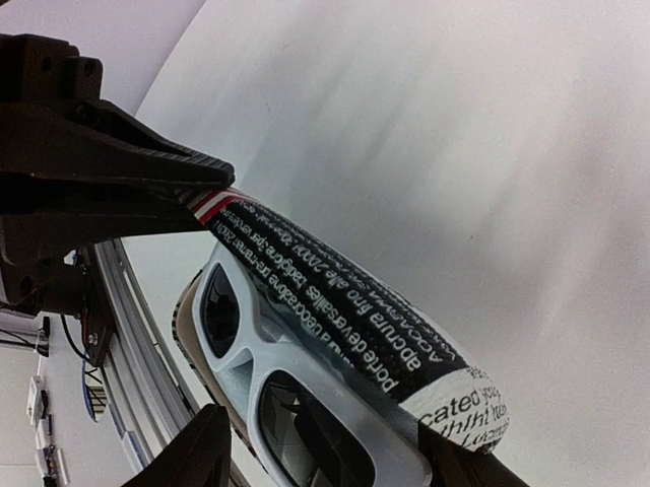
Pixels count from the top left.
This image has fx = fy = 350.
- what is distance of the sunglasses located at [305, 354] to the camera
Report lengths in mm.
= 94
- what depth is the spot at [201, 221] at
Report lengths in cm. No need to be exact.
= 10
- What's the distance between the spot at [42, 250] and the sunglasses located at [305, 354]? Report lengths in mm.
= 92
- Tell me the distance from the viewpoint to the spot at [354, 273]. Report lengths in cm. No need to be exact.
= 8
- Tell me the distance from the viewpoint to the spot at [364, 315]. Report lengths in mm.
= 69
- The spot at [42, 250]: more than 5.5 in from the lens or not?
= No
